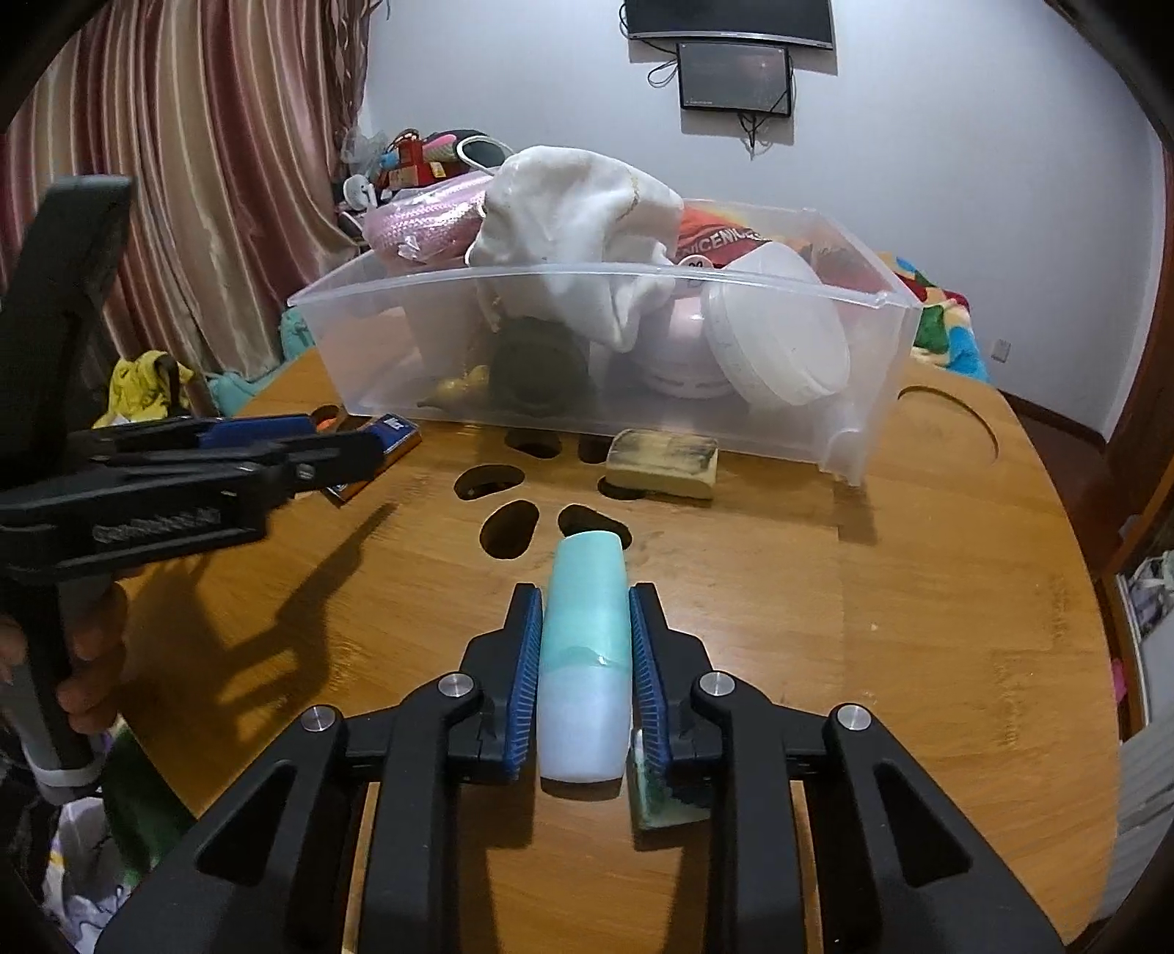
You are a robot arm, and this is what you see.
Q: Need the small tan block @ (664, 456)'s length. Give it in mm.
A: About 40 millimeters, I think.
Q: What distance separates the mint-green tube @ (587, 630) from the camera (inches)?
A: Around 4.0 inches.
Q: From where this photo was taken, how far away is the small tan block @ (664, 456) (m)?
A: Approximately 0.160 meters.
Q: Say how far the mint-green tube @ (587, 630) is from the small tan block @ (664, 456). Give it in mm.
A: My estimate is 80 millimeters.
